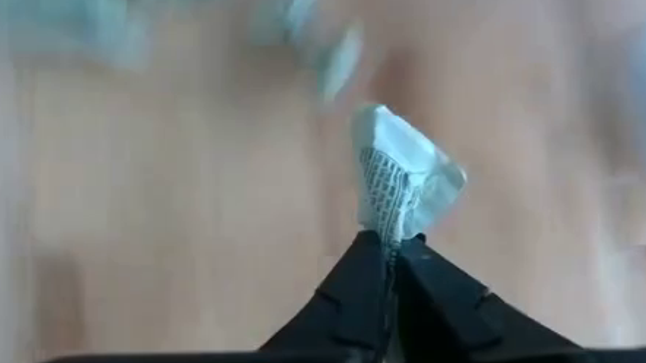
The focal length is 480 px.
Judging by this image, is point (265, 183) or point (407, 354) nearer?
point (407, 354)

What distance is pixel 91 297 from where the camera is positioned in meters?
0.135

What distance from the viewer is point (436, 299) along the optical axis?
0.072 meters

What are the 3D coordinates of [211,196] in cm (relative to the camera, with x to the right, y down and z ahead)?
(-3.3, 0.4, 14.3)

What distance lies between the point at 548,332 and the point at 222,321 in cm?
9.6

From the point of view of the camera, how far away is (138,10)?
0.150m

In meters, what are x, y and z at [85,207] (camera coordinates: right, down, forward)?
(-0.068, 0.007, 0.139)

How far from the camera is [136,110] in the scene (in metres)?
0.145

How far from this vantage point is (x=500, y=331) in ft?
0.204

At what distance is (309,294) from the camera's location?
0.140 m

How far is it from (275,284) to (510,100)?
3.86 inches

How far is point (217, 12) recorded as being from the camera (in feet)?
0.501

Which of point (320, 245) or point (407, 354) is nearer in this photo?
point (407, 354)

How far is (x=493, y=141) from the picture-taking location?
15.4cm

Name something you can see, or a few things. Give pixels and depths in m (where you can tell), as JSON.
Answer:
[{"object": "single sachet", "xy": [407, 180]}, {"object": "crumpled sachet", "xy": [383, 230], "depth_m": 0.103}]

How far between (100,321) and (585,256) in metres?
0.148
